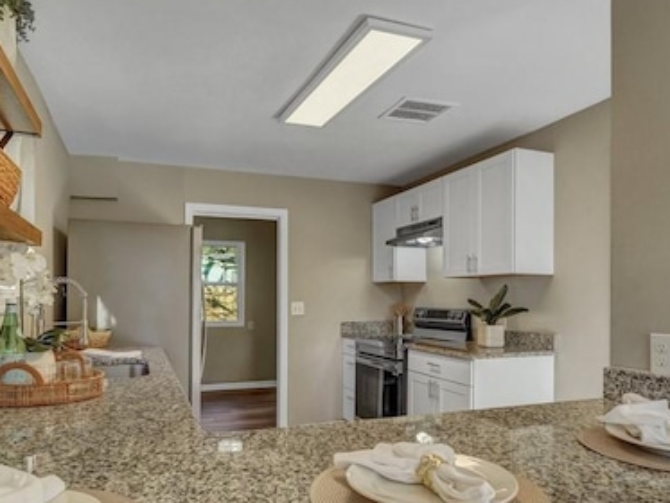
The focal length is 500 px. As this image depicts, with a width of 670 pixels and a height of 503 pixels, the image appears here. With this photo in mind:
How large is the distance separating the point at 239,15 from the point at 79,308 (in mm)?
2053

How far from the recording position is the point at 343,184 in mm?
4699

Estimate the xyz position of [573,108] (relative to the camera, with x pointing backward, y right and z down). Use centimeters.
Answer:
(-292, 136, -80)

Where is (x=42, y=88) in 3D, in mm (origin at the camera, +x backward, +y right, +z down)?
(-2620, -1492, -813)

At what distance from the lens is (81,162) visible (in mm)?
3869

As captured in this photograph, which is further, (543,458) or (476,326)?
(476,326)

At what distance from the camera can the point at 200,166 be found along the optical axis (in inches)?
164

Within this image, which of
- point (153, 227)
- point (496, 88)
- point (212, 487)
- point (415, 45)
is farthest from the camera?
point (153, 227)

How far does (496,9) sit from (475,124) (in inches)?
51.4

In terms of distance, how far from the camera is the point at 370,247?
474cm

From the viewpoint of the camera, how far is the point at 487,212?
3.31 metres

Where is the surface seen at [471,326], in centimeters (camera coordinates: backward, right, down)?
(-379, 105, 59)

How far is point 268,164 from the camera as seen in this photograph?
4093 millimetres

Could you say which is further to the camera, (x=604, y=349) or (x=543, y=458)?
(x=604, y=349)

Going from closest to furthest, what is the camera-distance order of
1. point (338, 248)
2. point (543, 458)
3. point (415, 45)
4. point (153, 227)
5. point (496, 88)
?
point (543, 458) → point (415, 45) → point (496, 88) → point (153, 227) → point (338, 248)

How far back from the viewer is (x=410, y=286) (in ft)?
15.4

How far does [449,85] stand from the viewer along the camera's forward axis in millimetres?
2602

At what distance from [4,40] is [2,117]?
298mm

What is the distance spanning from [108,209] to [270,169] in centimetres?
132

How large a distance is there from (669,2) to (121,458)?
1.83 m

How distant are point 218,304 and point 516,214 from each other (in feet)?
15.9

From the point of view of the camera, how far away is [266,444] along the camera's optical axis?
3.29ft

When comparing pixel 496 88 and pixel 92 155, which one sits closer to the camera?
pixel 496 88
